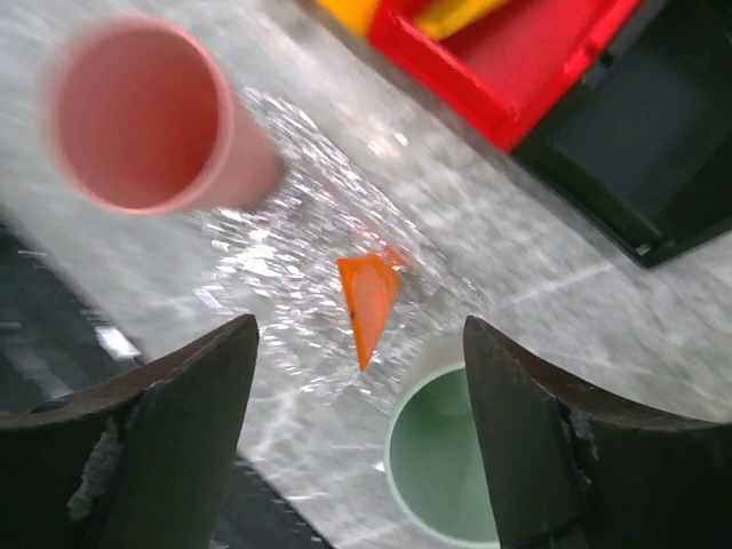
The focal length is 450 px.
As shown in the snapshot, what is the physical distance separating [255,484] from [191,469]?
0.919ft

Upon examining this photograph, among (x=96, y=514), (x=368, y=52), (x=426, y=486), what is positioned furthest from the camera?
(x=368, y=52)

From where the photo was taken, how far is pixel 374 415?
0.338m

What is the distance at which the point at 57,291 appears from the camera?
0.346 m

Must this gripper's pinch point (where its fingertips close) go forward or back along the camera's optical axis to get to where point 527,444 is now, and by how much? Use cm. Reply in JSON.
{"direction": "back", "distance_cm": 6.2}

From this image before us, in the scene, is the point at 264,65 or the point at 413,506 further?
the point at 264,65

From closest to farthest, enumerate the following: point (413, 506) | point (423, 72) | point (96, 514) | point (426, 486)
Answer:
point (96, 514) < point (413, 506) < point (426, 486) < point (423, 72)

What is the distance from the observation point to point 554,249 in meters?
0.322

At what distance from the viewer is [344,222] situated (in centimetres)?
33.0

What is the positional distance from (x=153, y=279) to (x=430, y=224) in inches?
8.40

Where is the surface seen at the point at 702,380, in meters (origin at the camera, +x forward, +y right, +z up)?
(0.322, 0.238, -0.078)

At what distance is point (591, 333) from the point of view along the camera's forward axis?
32.4 centimetres

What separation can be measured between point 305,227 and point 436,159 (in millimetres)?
106

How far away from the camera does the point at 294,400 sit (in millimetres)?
341

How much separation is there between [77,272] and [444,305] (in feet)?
0.927

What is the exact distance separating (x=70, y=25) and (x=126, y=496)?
1.275 ft

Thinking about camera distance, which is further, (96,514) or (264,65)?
(264,65)

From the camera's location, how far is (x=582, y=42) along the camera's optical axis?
250 mm

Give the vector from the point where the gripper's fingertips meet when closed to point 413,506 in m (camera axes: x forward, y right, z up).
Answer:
(0.058, 0.023, -0.090)

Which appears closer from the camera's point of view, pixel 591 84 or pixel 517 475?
pixel 517 475

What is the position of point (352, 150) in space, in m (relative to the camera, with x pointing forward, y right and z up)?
(0.326, -0.016, 0.088)

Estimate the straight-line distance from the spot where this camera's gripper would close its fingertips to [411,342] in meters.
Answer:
0.188

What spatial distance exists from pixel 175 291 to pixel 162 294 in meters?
0.010

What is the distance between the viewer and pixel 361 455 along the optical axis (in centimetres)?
34.0

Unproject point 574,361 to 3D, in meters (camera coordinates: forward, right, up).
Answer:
(0.326, 0.146, -0.066)

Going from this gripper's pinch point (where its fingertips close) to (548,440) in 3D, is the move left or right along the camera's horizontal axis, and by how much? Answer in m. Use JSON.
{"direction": "right", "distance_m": 0.035}

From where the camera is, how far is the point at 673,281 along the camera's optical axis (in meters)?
0.319
